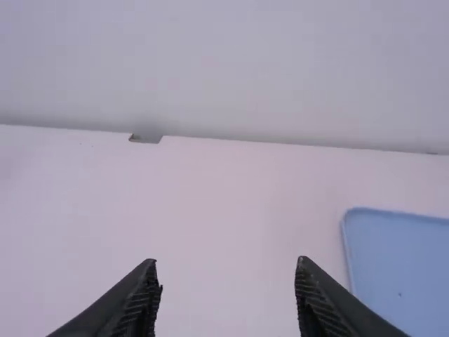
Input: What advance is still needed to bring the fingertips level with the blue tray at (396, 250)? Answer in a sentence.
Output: Looking down the gripper's axis, the fingertips are behind the blue tray by 0.205 m.
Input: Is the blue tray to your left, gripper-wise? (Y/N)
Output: N
